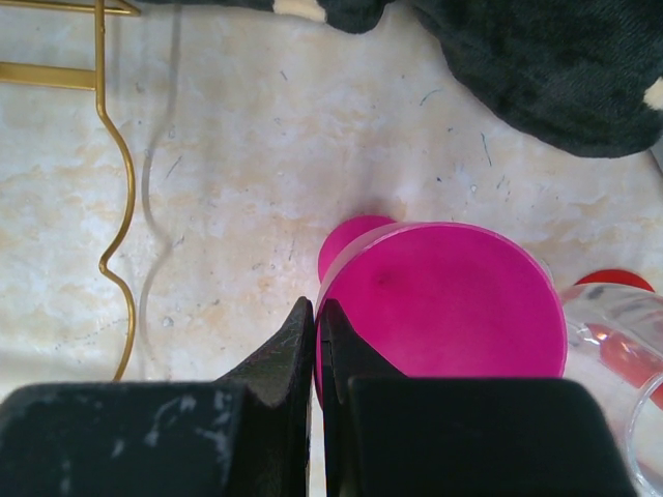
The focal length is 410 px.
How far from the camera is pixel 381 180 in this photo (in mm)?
294

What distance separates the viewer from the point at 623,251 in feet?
0.97

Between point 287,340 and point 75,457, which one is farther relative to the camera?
point 287,340

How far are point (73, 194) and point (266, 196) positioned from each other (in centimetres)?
14.9

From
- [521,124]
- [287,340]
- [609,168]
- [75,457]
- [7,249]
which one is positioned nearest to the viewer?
[75,457]

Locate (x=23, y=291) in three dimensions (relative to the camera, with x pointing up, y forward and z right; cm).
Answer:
(-3.2, 32.0, -24.6)

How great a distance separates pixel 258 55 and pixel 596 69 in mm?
208

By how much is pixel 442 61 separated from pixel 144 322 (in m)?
0.30

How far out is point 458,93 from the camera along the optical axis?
28.3 cm

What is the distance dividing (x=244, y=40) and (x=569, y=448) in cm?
31.1

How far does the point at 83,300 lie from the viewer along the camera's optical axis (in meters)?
0.32

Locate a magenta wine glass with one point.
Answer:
(444, 302)

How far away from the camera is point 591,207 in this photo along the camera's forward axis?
0.29 meters

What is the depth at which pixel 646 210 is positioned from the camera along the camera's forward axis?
0.949ft

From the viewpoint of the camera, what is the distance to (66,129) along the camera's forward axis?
0.30 m

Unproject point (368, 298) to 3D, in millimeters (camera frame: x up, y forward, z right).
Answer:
(-20, 175, 16)

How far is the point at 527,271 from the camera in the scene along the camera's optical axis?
5.73 inches

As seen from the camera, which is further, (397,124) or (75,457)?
(397,124)
